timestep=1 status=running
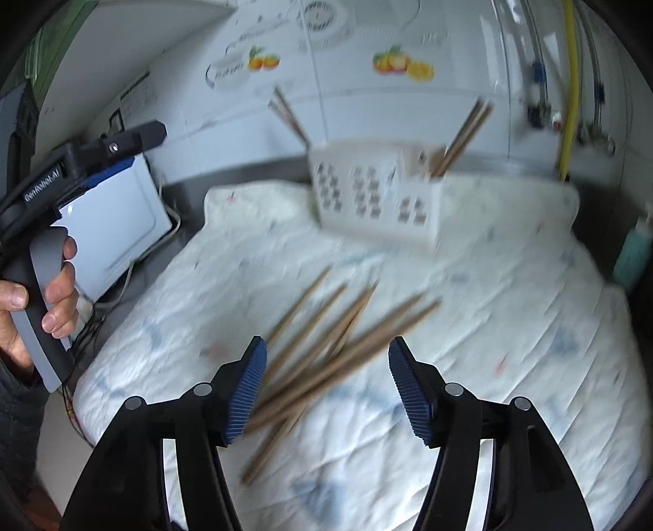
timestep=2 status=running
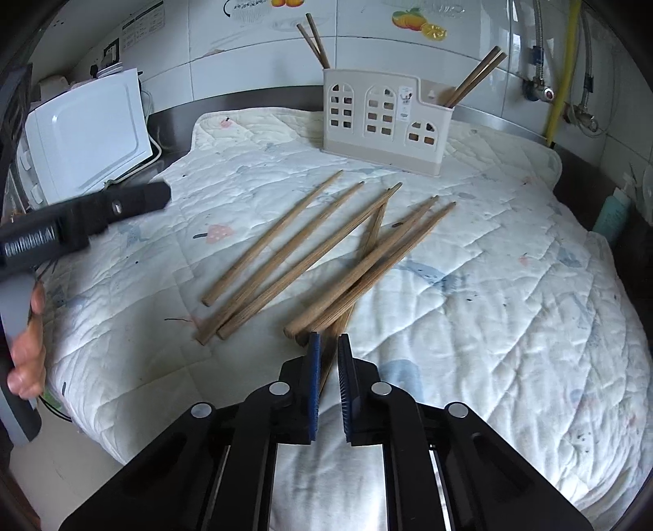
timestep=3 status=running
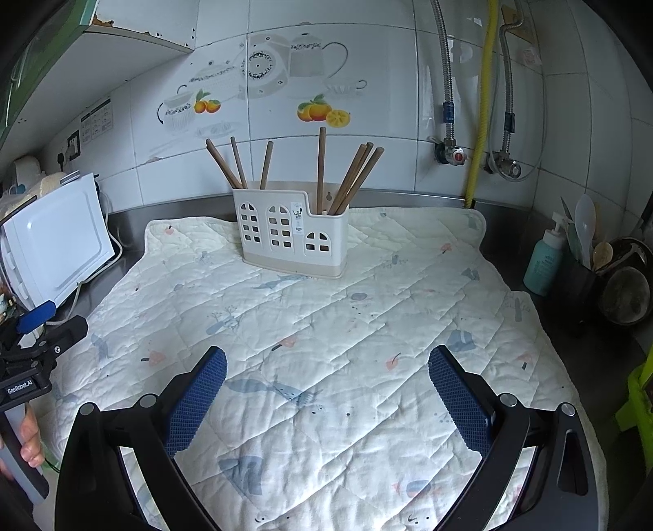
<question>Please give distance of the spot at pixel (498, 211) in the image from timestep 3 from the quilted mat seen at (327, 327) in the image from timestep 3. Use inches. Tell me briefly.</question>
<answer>Around 17.7 inches, point to point.</answer>
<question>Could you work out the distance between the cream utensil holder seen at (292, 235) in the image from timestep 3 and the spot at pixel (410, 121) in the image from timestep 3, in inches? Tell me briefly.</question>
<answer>The distance is about 12.5 inches.</answer>
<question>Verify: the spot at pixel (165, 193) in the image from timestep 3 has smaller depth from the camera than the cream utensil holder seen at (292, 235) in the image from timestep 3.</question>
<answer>No.</answer>
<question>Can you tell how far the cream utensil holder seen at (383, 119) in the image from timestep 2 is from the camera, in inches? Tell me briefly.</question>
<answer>Looks like 11.5 inches.</answer>
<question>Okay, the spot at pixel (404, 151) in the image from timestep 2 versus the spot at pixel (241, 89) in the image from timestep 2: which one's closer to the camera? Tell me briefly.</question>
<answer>The spot at pixel (404, 151) in the image from timestep 2, I think.</answer>
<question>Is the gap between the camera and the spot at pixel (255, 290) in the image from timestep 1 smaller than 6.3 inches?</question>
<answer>No.</answer>
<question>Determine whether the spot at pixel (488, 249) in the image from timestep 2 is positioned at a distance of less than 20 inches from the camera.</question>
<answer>Yes.</answer>
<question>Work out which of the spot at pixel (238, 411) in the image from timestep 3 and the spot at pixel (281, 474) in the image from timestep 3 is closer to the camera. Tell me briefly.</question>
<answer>Looks like the spot at pixel (281, 474) in the image from timestep 3.</answer>
